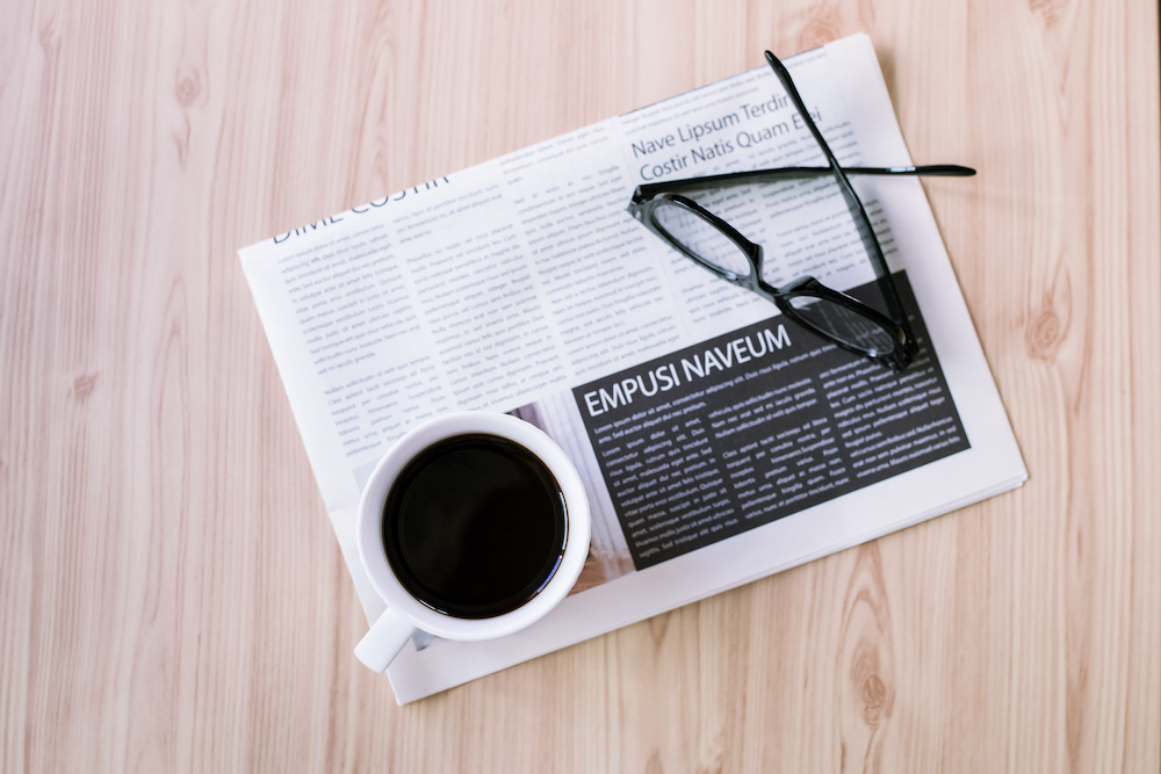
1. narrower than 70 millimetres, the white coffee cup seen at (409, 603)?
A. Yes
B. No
B.
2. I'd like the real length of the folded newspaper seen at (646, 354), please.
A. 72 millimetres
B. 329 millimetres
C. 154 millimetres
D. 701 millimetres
B.
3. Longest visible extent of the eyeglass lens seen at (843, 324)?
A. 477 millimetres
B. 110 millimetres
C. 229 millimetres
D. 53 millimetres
D.
